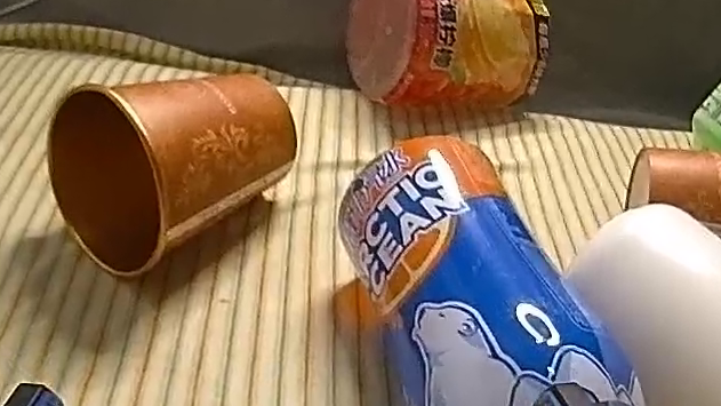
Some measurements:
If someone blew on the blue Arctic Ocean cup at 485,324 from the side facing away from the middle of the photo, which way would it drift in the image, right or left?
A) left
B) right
A
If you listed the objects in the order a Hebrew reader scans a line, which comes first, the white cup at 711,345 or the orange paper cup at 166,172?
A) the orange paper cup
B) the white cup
B
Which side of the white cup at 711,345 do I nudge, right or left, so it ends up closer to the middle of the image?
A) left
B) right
B
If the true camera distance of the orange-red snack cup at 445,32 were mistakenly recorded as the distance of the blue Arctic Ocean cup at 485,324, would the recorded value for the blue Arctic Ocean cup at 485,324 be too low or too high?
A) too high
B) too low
A
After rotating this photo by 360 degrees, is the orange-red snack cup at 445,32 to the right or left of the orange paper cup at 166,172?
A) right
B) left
A
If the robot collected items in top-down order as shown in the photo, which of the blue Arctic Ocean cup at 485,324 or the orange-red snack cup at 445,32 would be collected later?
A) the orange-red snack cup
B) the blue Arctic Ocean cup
B
